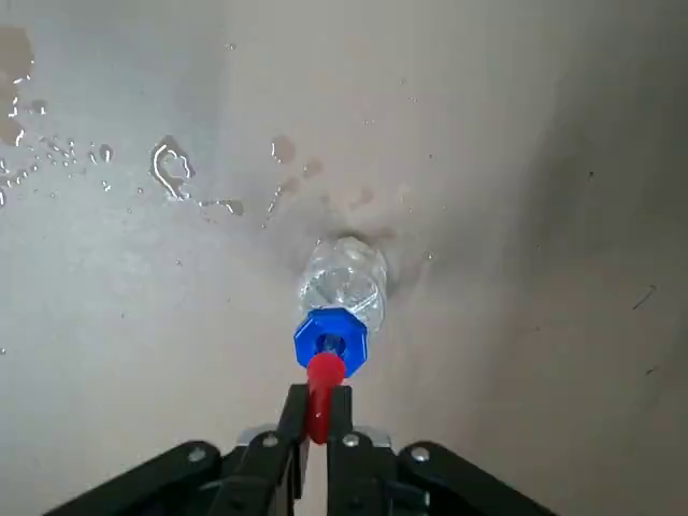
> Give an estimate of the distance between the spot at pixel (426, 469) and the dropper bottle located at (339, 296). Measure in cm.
Roughly 14.5 cm
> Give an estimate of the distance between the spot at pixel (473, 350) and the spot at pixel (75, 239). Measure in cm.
Roughly 31.2 cm
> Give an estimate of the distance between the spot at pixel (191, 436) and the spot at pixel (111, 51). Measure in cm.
Roughly 30.5 cm
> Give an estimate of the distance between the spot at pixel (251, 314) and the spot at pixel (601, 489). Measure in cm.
Roughly 32.0 cm
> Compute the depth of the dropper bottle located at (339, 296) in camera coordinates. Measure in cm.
Roughly 23.7 cm
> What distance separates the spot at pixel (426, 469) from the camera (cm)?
Roughly 9.6 cm
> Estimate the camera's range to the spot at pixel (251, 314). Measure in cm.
Roughly 31.9 cm
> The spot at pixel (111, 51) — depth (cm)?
Roughly 27.0 cm
